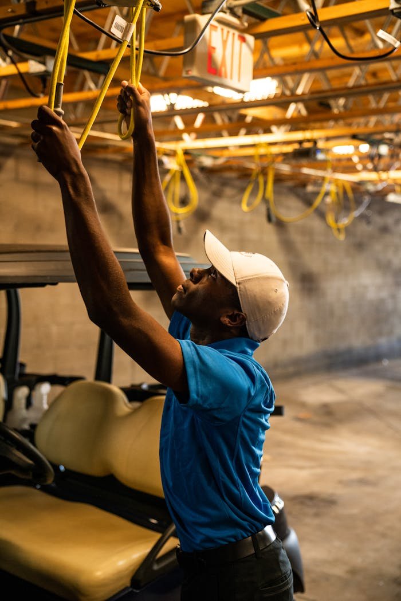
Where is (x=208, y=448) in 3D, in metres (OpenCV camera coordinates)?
(0.02, 0.38, 1.68)

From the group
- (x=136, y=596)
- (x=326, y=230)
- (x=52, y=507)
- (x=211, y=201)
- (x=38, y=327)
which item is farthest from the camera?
(x=326, y=230)

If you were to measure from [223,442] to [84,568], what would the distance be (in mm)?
1188

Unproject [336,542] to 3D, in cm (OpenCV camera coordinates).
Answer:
(91, 162, 436)

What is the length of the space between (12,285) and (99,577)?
118 cm

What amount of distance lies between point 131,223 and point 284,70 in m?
4.19

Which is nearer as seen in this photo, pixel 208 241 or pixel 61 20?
pixel 208 241

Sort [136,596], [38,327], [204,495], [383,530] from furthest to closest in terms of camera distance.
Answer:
1. [38,327]
2. [383,530]
3. [136,596]
4. [204,495]

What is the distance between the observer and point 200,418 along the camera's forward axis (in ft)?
5.40

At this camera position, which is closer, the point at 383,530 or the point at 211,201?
the point at 383,530

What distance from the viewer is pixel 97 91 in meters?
5.07

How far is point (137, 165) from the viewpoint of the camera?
203cm

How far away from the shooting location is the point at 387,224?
13.7 m

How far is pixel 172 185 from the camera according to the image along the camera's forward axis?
350 inches

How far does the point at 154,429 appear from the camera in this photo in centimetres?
306

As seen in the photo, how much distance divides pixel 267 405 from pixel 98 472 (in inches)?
69.2

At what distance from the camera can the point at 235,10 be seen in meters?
3.21

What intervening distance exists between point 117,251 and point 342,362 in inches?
391

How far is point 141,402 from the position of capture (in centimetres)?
357

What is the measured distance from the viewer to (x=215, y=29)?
312 cm

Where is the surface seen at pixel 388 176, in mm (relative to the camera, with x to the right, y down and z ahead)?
(2610, -1722, 9047)

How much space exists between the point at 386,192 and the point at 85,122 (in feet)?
26.1

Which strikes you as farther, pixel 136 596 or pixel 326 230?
pixel 326 230
